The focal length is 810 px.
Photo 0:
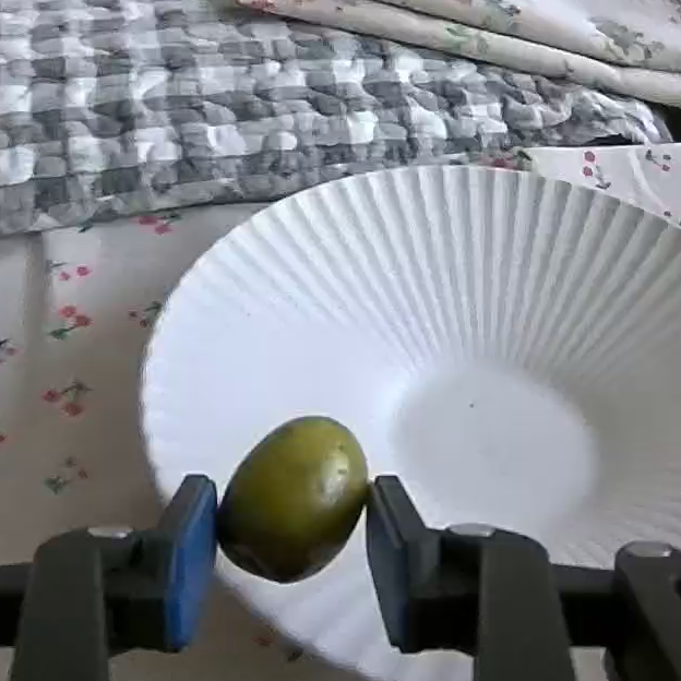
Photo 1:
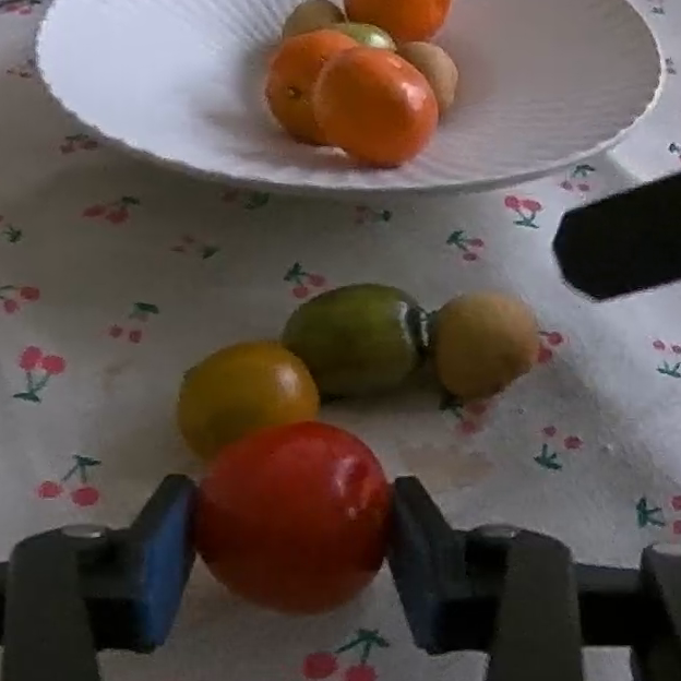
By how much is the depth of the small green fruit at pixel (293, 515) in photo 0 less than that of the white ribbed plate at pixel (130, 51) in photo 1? 13.5 cm
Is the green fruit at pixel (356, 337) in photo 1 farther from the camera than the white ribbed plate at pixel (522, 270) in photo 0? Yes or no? no
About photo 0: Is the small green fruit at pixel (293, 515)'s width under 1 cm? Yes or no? no
